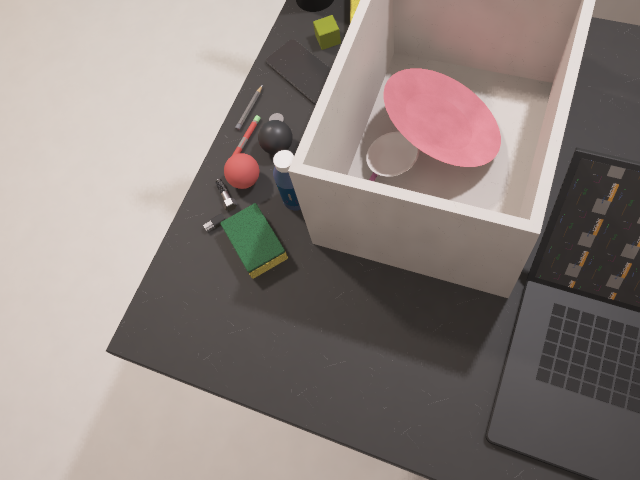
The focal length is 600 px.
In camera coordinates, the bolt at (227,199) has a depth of 37.9 inches.
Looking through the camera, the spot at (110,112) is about 84.4 inches away.
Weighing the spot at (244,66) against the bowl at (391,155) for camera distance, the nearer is the bowl at (391,155).
